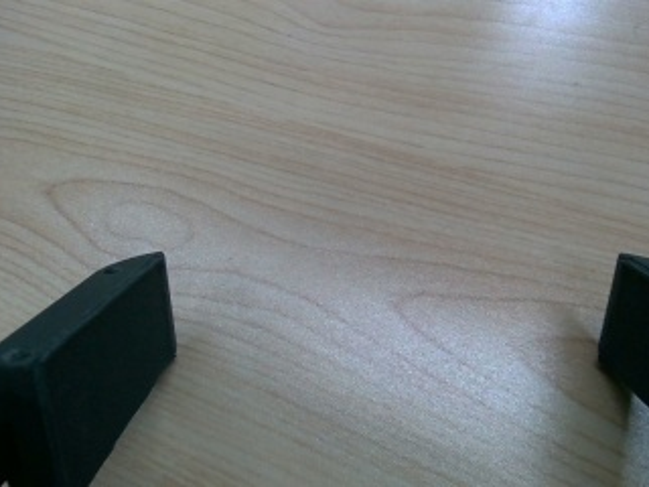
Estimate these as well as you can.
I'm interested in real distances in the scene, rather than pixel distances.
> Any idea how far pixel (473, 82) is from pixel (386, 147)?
4.1 centimetres.
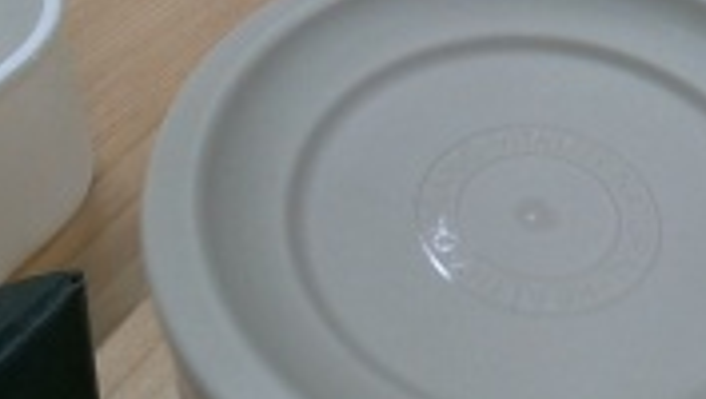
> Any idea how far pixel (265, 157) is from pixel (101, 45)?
16.1 centimetres.
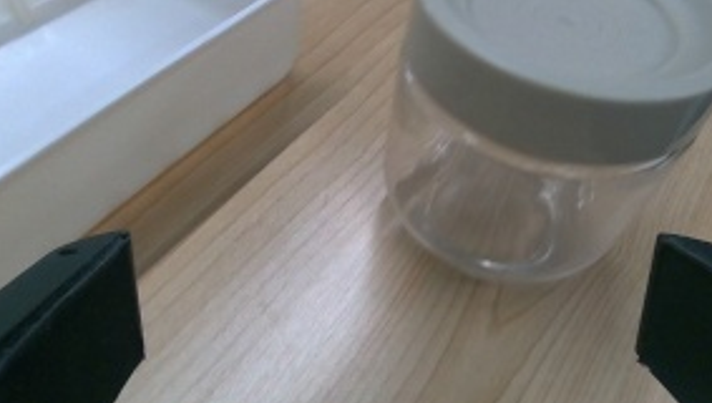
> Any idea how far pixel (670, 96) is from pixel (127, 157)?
14.4 centimetres.
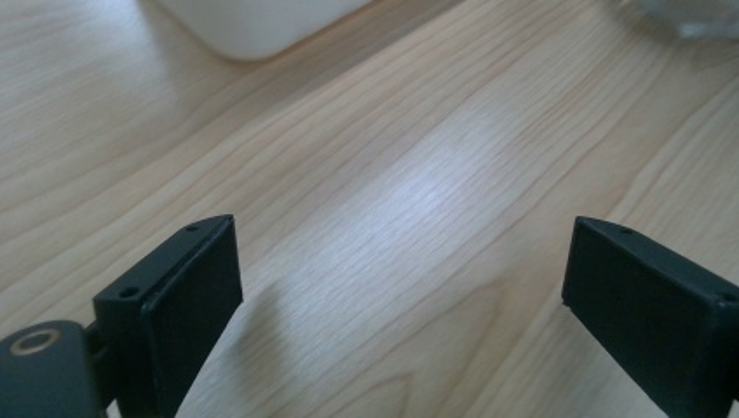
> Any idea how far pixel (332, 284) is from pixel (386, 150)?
5.5 centimetres.
